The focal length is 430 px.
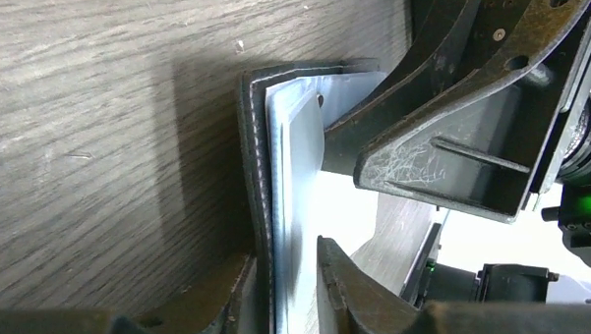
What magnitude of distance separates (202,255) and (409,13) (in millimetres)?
229

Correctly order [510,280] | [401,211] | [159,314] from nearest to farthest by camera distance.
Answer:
[159,314]
[401,211]
[510,280]

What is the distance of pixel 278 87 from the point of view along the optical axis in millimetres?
125

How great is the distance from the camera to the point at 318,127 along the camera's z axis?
163 millimetres

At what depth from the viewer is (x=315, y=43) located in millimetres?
176

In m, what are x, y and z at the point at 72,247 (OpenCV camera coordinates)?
(-0.048, 0.017, 0.091)

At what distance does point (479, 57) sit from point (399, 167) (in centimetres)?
8.5

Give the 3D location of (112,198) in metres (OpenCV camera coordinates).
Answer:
(-0.043, 0.008, 0.098)

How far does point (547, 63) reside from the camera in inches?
6.99

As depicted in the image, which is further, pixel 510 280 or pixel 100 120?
pixel 510 280

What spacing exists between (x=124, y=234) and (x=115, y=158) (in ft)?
0.06

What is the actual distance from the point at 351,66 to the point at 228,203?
102mm

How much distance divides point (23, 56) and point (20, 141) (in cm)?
1.5

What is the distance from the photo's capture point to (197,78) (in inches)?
4.64

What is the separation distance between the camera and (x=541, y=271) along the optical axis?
1.498 feet

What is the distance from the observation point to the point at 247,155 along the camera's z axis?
12.2 centimetres

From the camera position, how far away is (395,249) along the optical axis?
1.282 ft

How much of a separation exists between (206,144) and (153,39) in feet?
0.11

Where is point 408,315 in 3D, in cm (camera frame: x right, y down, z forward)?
(2.0, 2.7, 7.4)

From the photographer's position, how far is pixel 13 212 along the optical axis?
7.9 centimetres

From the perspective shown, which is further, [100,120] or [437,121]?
[437,121]

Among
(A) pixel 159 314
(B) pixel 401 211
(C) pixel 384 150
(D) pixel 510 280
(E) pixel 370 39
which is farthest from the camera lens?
(D) pixel 510 280

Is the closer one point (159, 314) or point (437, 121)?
point (159, 314)
